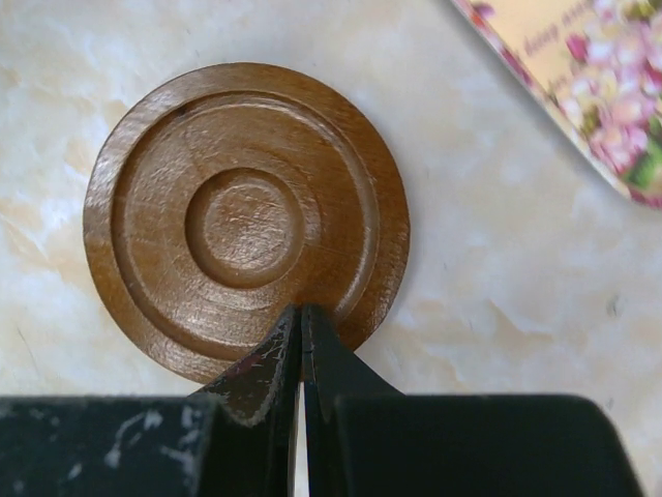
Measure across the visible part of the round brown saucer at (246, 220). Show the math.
True size ≈ 11.0 cm
Opposite edges: (86, 251), (401, 180)
Size in the image = sqrt((401 - 86)^2 + (251 - 180)^2) = 323 px
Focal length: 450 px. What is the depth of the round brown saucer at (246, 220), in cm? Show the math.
Depth = focal length * true size / size in the image = 450 * 11.0 / 323 = 15.3 cm
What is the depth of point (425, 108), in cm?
15.3
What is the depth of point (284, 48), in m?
0.15
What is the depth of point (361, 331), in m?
0.15
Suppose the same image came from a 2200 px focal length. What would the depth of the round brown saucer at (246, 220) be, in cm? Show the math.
Depth = focal length * true size / size in the image = 2200 * 11.0 / 323 = 74.9 cm
